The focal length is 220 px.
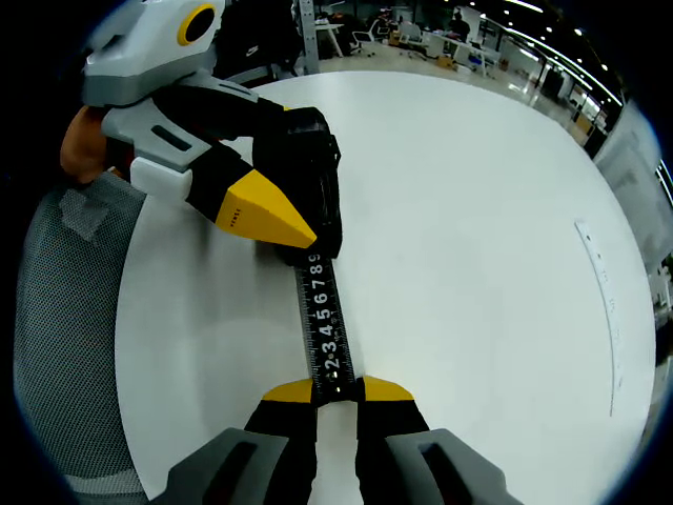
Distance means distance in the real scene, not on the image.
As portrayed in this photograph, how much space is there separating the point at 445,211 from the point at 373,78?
35.1cm

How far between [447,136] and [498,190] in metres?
0.10

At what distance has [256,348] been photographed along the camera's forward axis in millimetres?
133

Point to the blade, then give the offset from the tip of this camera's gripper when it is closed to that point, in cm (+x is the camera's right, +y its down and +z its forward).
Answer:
(324, 326), offset (-1.2, -3.0, -0.8)

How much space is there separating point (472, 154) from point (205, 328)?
12.77 inches

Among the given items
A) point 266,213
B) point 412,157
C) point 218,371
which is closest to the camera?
point 266,213

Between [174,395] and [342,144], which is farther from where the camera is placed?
[342,144]

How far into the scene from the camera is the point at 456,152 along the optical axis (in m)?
0.21

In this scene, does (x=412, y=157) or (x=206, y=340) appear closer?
(x=206, y=340)

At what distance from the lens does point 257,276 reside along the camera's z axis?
154 mm

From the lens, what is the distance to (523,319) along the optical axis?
5.17 inches

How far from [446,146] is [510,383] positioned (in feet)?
0.81

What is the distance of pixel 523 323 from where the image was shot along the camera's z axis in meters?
0.13

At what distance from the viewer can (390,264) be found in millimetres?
153

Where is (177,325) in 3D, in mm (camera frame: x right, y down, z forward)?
(-128, 45, 139)

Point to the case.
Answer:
(309, 184)

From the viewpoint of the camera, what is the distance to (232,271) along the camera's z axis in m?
0.16

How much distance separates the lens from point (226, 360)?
13.0cm

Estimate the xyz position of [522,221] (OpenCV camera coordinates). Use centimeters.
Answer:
(18.8, -4.9, 16.8)
